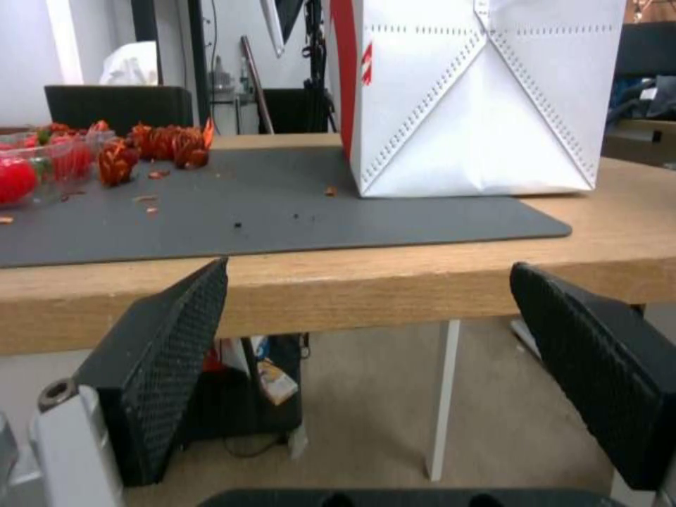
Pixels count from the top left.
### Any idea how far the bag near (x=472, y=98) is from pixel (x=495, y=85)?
Around 19 mm

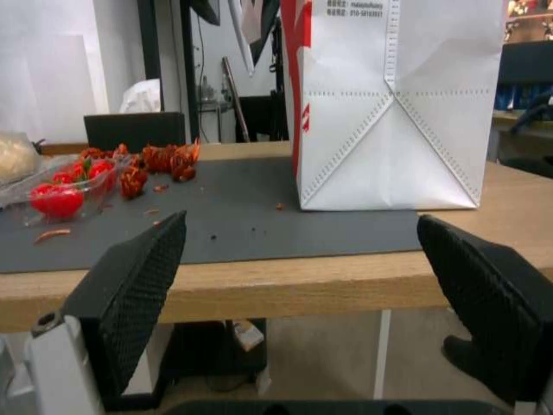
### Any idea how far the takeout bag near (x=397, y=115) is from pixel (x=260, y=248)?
Around 179 mm

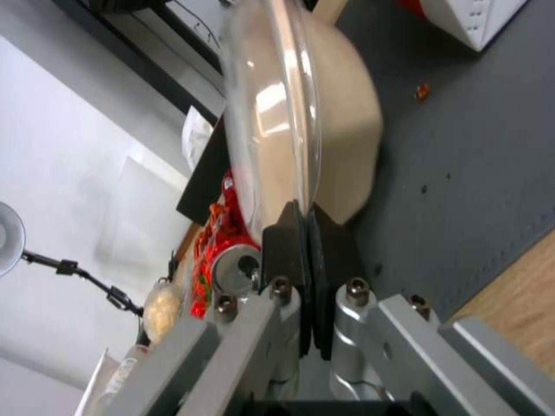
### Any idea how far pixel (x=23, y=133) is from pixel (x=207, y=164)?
Around 501 mm

